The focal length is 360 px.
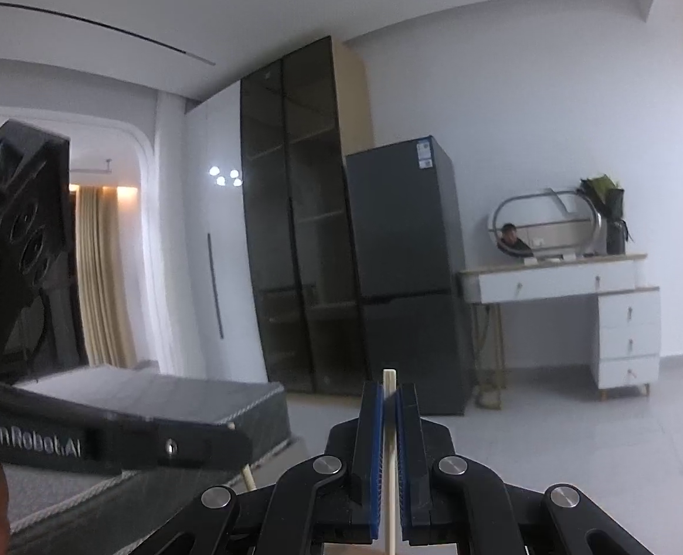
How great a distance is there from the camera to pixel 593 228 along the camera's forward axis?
1642mm

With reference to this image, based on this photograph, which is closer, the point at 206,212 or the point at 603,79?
the point at 603,79

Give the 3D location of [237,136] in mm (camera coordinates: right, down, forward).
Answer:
(-759, -993, 2359)

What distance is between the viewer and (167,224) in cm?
255.3

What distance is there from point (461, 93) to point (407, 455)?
7.896 ft

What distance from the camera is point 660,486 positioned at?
0.65 metres

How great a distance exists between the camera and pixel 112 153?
9.181 feet

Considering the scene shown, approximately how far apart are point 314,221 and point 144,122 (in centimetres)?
182.9

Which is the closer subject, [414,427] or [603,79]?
[414,427]

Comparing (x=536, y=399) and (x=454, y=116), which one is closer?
(x=536, y=399)

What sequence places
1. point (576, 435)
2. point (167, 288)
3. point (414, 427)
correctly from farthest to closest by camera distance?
point (167, 288) > point (576, 435) > point (414, 427)

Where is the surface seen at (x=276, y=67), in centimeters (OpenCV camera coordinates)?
(-48.7, -144.0, 216.0)

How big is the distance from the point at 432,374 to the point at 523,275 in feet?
2.14

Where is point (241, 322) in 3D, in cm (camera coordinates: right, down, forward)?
(-69.7, 29.8, 242.1)

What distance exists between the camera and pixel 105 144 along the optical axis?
2.56 meters

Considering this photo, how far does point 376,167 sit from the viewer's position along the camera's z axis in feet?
5.75

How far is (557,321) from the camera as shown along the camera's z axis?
1.84 m

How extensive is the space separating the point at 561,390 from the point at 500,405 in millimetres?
386

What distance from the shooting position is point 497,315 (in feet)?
6.32

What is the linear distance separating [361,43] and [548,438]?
2792 millimetres

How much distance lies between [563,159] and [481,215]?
2.040 feet

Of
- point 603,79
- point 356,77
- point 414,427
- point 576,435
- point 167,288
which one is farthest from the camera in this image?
point 167,288

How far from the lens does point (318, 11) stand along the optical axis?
180.4cm
